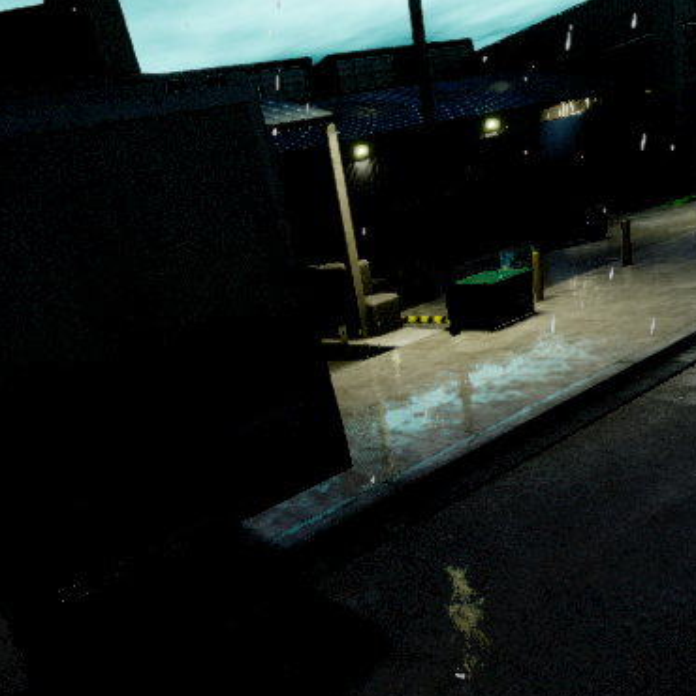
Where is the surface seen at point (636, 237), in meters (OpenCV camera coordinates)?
(9.95, -3.62, 24.00)

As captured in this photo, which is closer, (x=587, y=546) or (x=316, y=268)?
(x=587, y=546)

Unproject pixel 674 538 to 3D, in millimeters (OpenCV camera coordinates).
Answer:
(3060, 1865, 6075)

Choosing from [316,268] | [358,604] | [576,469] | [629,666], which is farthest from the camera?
[316,268]

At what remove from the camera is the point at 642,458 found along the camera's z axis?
25.6 ft

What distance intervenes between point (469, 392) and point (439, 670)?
6.18 metres

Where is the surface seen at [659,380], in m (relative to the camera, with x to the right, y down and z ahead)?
(4.64, 0.60, 10.04)

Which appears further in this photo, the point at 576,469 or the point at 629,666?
the point at 576,469

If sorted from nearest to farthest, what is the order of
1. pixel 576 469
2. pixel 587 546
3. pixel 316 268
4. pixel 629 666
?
1. pixel 629 666
2. pixel 587 546
3. pixel 576 469
4. pixel 316 268

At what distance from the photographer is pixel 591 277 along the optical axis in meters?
17.9

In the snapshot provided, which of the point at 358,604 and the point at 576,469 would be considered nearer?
the point at 358,604

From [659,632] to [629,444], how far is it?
3.64m

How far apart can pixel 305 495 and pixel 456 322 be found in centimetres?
779

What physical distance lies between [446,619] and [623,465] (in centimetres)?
348

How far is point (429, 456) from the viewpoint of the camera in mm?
8226

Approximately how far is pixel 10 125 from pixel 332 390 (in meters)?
2.63

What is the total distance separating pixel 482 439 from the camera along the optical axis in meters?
8.43

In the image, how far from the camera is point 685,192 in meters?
33.4

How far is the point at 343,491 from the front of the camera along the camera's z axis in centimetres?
759

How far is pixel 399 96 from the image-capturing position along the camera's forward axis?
31355 mm

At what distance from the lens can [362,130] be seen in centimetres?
2520

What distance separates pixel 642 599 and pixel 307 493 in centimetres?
386

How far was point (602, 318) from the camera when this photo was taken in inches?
530
